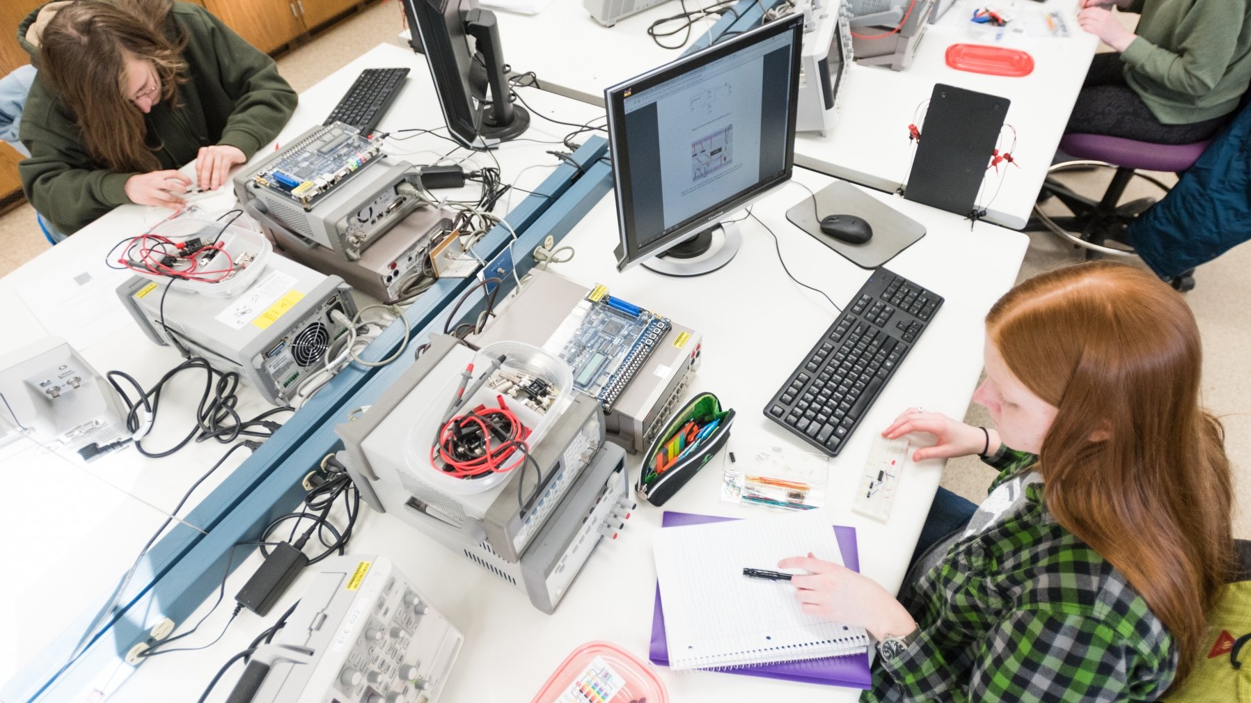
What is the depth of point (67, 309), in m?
1.54
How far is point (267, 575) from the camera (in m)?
1.12
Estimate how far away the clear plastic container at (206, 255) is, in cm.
137.0
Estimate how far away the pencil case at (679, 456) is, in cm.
118.8
